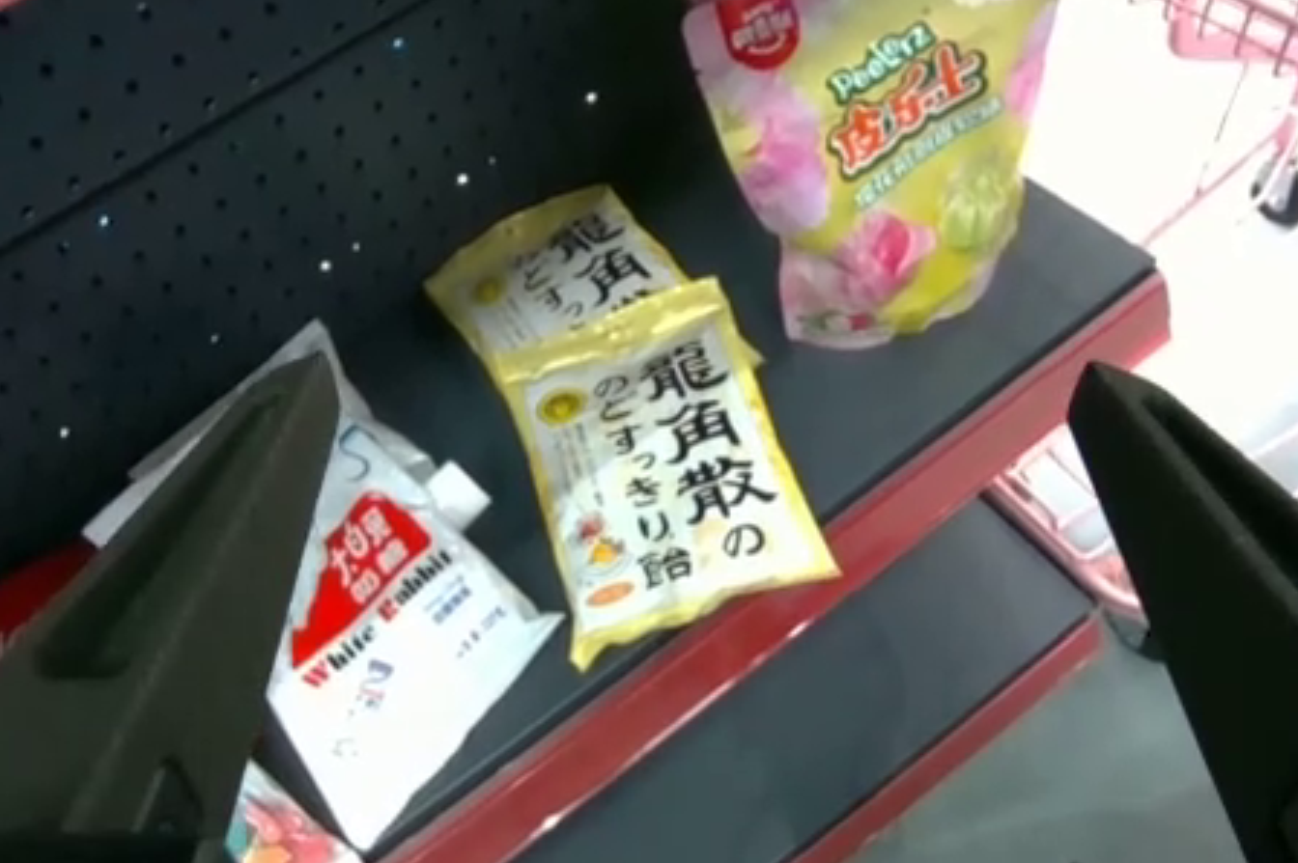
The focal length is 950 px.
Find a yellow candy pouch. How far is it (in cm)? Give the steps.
Location: (670, 490)
Edges: (544, 508), (770, 425)
Size in pixels = √((770 - 544)² + (508 - 425)²) = 241 px
Actual size ≈ 12.2 cm
Distance from the camera = focal length × actual size / size in pixels = 950 × 12.2 / 241 = 48.1 cm
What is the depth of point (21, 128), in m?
0.420
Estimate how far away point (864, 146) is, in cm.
43.9
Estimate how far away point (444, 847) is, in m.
0.440
